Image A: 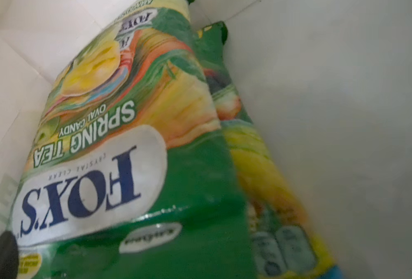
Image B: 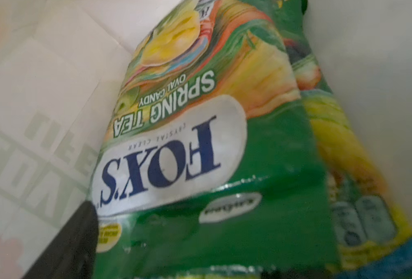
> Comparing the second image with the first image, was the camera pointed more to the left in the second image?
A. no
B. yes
B
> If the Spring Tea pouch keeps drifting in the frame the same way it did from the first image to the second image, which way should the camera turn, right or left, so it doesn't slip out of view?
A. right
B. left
A
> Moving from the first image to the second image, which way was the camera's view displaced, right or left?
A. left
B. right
A
